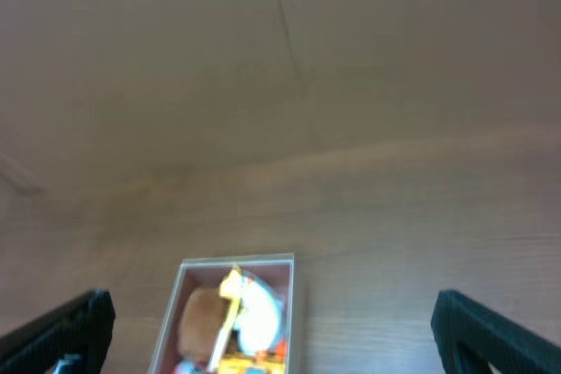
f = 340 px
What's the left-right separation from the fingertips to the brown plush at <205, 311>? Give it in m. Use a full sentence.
For the fingers to line up with the brown plush at <205, 311>, the hand should shift 0.10 m left.
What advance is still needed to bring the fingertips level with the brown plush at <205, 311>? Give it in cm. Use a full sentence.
Only counting the approach direction, the brown plush at <205, 311> is forward of the fingertip plane by 31 cm.
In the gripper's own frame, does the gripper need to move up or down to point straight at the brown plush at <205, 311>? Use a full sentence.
In the end effector's frame, the vertical direction toward the brown plush at <205, 311> is down.
